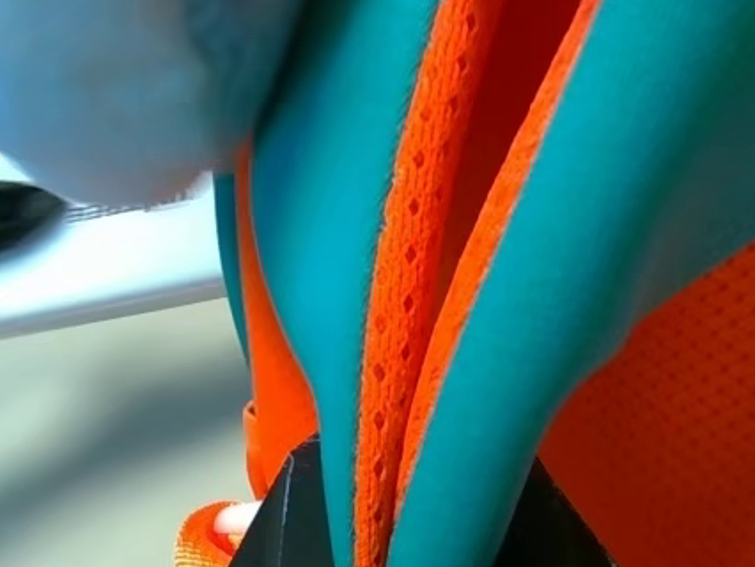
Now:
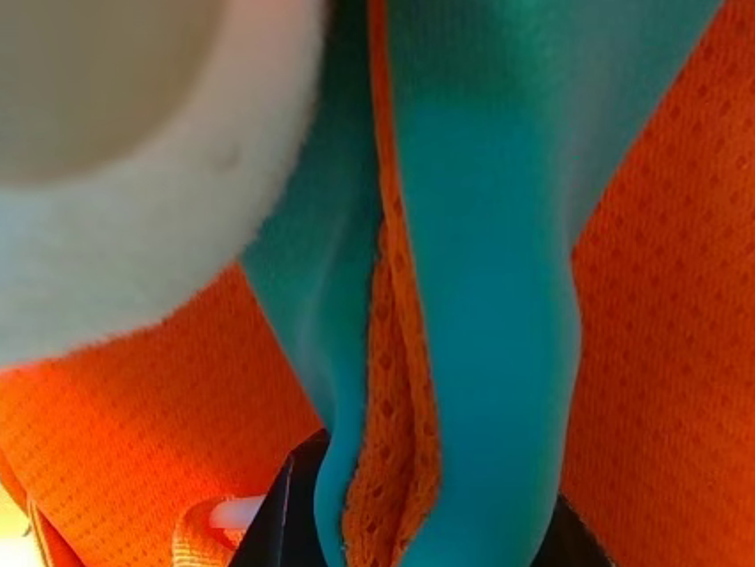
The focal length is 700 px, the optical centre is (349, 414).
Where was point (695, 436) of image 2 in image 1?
out of view
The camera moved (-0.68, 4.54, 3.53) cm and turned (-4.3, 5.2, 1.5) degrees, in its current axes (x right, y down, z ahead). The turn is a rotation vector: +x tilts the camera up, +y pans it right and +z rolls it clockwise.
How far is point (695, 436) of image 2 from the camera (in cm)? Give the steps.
Same point in image 1: out of view, so can't triangulate
Estimated depth ~ 10.9 cm
